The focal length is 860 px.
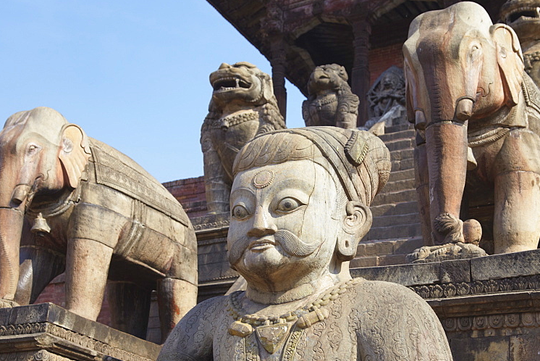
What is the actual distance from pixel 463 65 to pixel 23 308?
10.8 ft

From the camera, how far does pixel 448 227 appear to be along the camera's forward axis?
16.8ft

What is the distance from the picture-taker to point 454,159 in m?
5.27

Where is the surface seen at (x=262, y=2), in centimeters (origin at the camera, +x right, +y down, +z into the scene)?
(-19, -457, 2225)

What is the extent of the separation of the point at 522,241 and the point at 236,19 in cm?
1924

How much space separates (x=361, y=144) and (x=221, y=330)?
42.4 inches

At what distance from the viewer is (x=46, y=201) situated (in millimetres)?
6467

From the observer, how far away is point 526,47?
29.6 feet

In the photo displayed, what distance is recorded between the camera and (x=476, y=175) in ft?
18.6

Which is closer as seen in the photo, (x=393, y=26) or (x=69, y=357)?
(x=69, y=357)

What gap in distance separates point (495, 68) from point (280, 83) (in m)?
15.3

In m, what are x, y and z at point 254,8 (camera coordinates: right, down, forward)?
(-0.41, -4.62, 23.26)

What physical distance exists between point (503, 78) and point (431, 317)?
2.55 meters

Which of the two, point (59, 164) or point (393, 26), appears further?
point (393, 26)

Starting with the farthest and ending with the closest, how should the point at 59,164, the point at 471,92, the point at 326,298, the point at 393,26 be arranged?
the point at 393,26 → the point at 59,164 → the point at 471,92 → the point at 326,298

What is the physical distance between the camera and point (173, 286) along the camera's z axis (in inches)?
275

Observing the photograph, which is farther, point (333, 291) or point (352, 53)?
point (352, 53)

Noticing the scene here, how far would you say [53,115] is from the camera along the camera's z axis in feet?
21.9

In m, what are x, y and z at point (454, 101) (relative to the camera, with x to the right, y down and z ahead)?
(1.15, -0.50, 5.35)

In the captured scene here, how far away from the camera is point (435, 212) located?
526 cm

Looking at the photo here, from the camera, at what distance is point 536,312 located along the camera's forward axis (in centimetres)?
442

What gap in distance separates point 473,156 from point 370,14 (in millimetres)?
15606

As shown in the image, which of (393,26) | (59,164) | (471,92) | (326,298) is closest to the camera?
(326,298)
